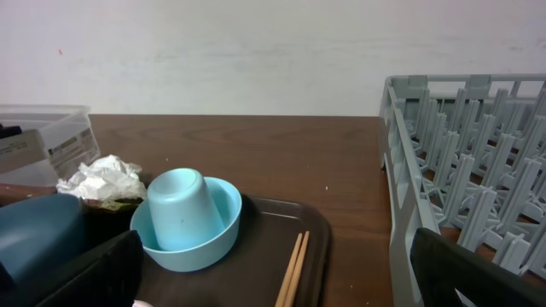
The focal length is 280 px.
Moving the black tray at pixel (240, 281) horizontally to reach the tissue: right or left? left
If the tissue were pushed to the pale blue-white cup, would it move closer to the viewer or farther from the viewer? closer
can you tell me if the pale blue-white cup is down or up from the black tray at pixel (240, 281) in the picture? up
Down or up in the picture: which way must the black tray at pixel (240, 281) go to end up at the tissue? up
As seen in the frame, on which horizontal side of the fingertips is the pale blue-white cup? left
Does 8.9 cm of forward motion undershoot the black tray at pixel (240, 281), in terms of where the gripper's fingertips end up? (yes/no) yes
